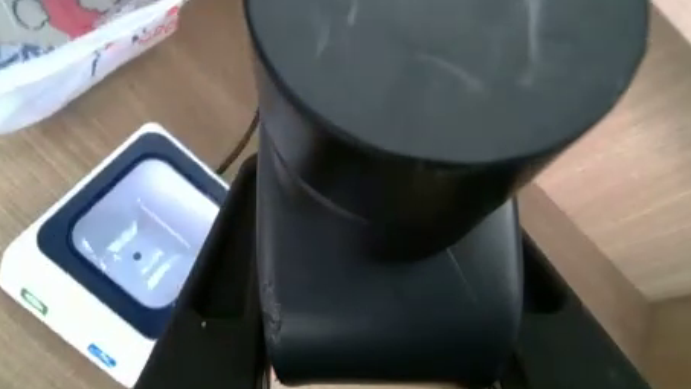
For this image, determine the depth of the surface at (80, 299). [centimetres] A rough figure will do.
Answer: Roughly 25 cm.
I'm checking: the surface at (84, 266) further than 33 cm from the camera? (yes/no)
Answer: No
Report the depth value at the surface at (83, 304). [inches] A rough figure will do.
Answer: Looks like 10 in.
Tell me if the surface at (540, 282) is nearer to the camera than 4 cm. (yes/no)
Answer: No
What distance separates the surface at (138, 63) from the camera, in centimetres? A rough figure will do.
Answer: Estimated at 35 cm.
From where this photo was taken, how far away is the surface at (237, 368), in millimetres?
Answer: It's 74 mm away.
